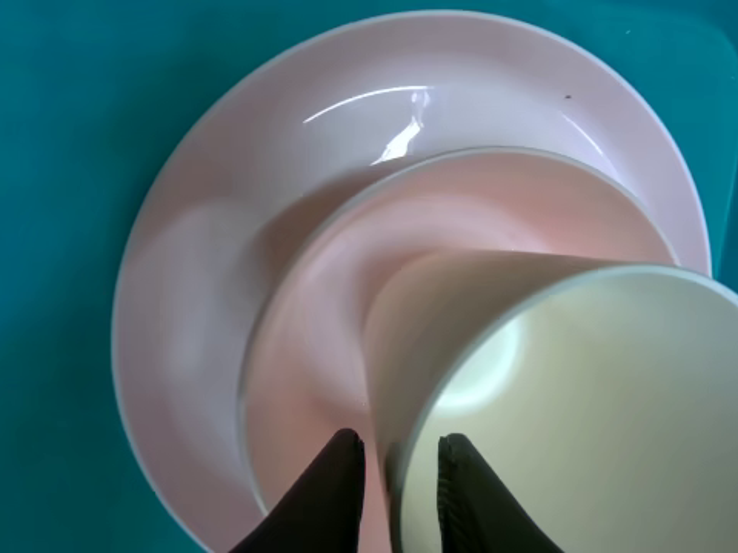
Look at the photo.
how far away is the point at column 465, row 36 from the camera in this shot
approx. 136 mm
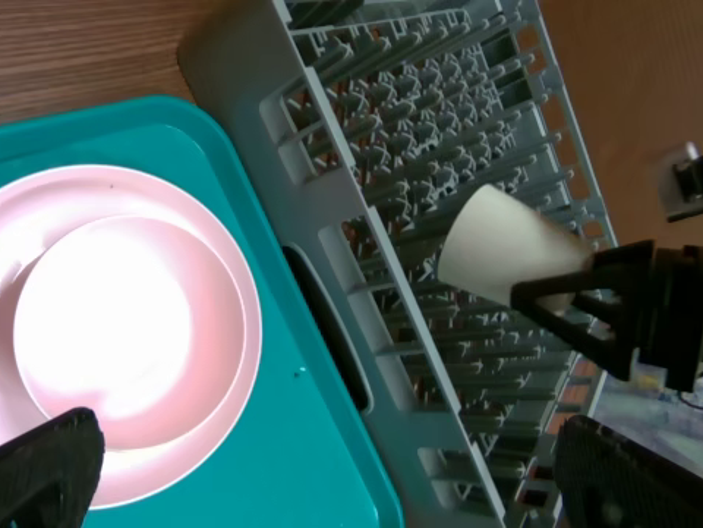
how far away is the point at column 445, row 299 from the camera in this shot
approx. 481 mm
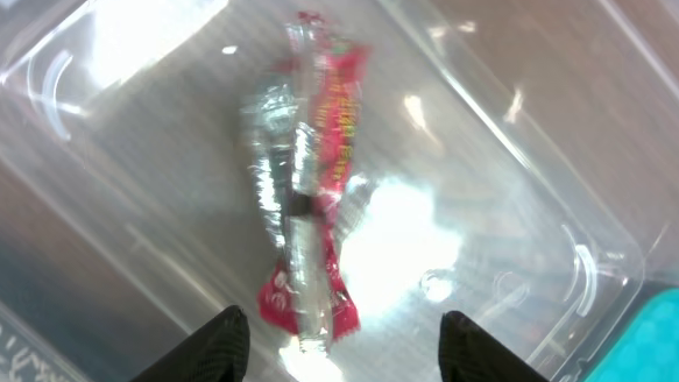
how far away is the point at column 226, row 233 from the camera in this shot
approx. 183 mm
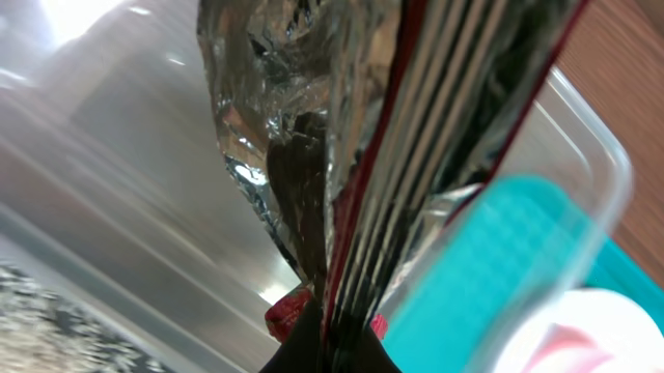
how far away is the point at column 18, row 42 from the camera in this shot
approx. 186 mm
